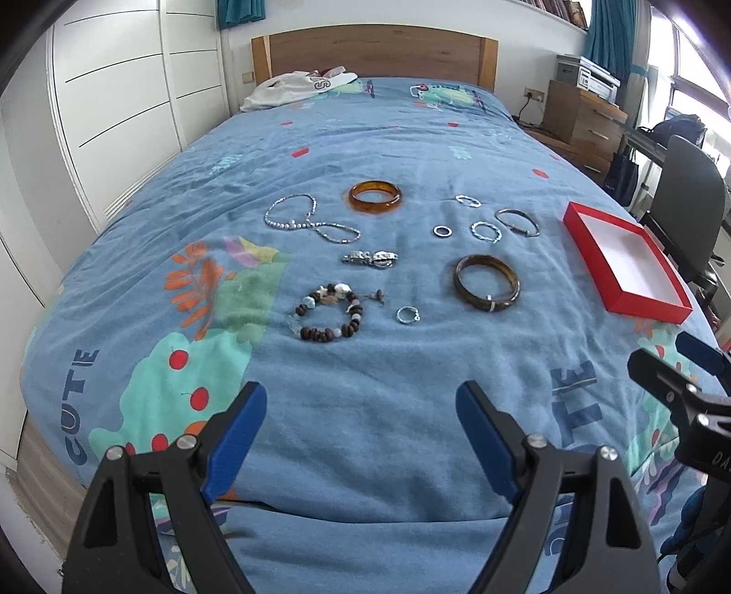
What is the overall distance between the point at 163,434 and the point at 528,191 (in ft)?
2.041

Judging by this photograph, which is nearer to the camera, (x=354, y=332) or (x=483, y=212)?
(x=354, y=332)

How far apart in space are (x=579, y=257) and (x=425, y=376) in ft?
0.972

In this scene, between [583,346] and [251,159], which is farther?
[251,159]

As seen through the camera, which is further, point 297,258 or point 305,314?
point 297,258

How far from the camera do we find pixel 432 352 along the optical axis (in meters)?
0.225

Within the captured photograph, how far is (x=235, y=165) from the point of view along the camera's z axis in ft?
1.623

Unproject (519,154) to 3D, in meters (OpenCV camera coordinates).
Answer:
(0.429, -0.417, 0.592)

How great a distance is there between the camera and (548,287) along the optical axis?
0.263m

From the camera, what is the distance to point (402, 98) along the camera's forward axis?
105.1 cm

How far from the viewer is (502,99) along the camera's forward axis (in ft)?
4.387

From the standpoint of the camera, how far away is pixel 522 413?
189mm

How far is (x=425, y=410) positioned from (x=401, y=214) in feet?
0.823

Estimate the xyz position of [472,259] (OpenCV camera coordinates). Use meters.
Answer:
(0.121, -0.054, 0.290)

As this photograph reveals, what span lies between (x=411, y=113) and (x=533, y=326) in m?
0.919

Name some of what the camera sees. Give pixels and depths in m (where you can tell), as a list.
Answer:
- dark chair (690,206)
- silver chain necklace (305,224)
- silver charm (371,259): 0.299 m
- dark brown bangle (487,282)
- amber bangle (375,197)
- beaded bracelet (330,318)

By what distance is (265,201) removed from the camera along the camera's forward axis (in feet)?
1.237

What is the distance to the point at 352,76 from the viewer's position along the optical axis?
1.118 metres
